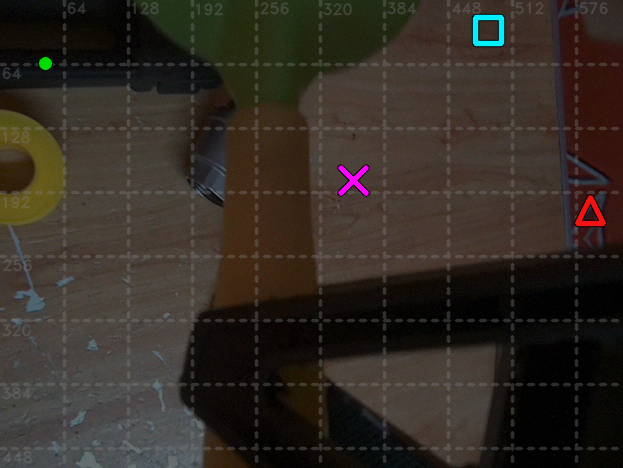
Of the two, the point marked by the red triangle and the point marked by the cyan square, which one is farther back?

point marked by the red triangle

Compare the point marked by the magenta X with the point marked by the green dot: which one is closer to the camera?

point marked by the green dot

